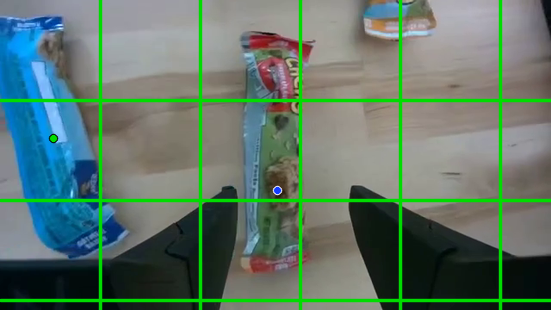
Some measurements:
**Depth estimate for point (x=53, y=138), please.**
13.8 cm

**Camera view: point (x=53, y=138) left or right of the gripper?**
left

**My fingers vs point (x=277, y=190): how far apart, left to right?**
left 0.9 cm

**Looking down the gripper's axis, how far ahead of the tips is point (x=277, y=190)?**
3.3 cm

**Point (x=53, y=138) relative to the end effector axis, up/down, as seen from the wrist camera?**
up 1.4 cm

